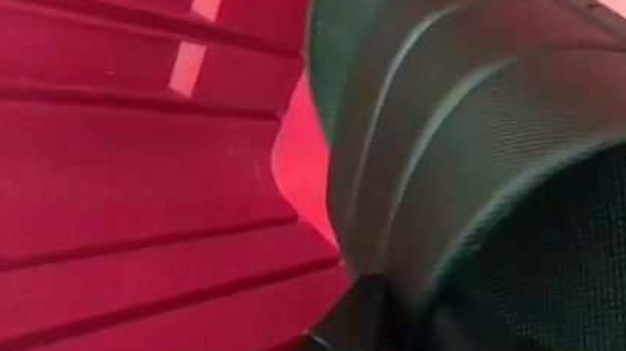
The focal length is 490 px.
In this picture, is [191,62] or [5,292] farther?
[191,62]

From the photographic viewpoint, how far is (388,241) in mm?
101

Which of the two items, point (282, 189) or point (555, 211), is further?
point (282, 189)

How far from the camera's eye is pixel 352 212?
12.1 centimetres

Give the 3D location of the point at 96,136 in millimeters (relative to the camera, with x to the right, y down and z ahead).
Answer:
(-76, -13, 180)

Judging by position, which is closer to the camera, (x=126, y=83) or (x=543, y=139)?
(x=543, y=139)

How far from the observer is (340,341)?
71mm

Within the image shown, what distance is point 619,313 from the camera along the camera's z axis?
0.093 metres

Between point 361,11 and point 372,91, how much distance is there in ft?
0.123

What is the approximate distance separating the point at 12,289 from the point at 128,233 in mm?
42

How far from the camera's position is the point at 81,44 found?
0.167 metres

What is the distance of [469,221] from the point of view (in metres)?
0.080

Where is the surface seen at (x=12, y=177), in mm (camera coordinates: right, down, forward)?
(-94, 1, 161)

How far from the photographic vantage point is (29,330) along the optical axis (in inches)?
5.17

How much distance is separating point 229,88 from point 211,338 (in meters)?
0.107

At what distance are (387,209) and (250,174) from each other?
0.455 feet

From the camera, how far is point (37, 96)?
164mm

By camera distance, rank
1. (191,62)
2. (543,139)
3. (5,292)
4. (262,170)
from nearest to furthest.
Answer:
(543,139)
(5,292)
(191,62)
(262,170)

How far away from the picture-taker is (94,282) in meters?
0.153

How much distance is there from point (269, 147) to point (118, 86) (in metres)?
0.080

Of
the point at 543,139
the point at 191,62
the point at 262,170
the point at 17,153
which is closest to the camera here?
the point at 543,139

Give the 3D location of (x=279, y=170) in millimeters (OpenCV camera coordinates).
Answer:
(-16, -2, 243)

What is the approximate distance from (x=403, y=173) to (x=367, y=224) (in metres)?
0.018
